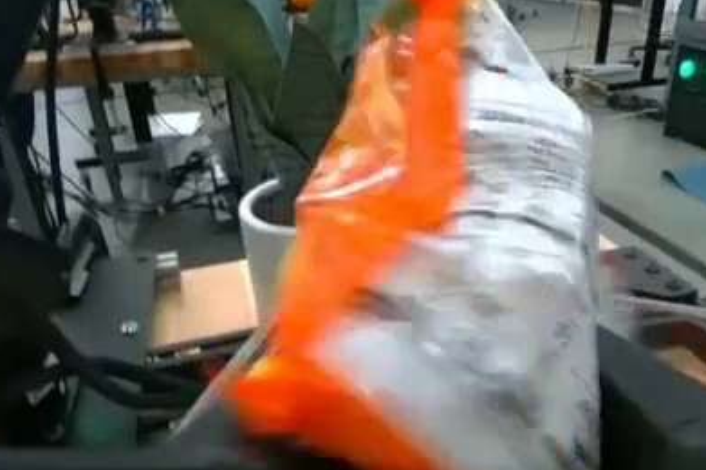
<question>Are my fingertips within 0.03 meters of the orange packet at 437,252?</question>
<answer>no</answer>
